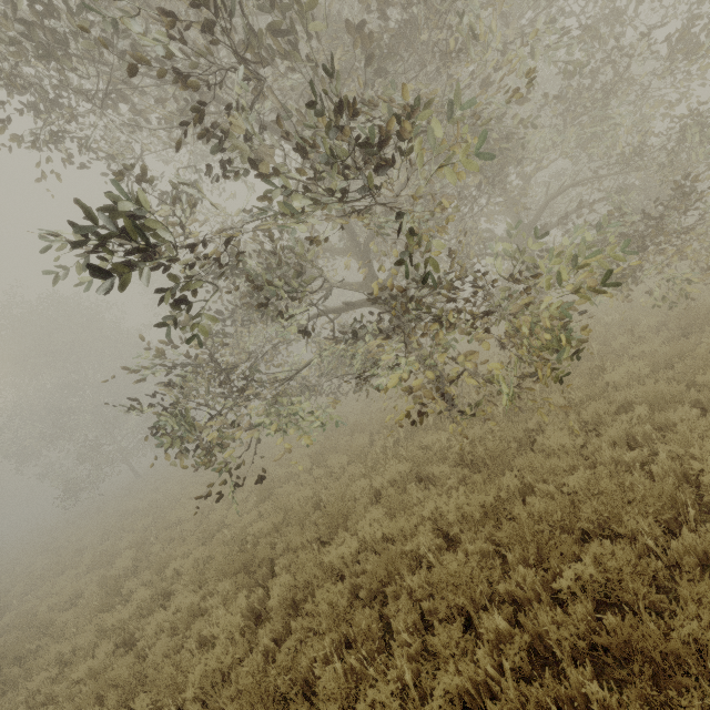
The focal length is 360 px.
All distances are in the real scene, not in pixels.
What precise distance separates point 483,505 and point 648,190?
43.4ft

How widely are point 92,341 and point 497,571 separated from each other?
34172 millimetres

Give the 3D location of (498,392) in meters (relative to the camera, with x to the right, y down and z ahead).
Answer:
(2.39, 0.62, 5.92)

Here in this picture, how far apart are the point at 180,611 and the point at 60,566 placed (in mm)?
11242

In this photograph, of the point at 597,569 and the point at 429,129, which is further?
the point at 597,569

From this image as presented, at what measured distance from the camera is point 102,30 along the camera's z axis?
14.8ft

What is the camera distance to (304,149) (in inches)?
149

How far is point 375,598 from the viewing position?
17.7ft

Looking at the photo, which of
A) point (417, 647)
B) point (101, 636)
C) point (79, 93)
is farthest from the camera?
point (101, 636)

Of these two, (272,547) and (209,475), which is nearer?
(272,547)

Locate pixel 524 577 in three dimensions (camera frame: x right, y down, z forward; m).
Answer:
(2.01, 2.65, 4.23)

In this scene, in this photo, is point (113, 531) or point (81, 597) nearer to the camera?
point (81, 597)

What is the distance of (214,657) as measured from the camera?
16.4 feet

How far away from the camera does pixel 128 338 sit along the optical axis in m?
30.8

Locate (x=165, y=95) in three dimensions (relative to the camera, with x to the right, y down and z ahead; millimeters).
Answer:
(-3746, -5131, 7031)

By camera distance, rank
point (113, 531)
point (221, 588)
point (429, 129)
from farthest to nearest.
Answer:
point (113, 531) > point (221, 588) > point (429, 129)

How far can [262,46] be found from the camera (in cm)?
407

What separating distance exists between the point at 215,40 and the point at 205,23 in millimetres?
142

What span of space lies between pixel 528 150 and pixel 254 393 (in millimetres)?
9750

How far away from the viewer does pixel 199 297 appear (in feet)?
112

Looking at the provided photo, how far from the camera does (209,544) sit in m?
9.78

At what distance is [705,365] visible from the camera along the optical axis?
6.32 m
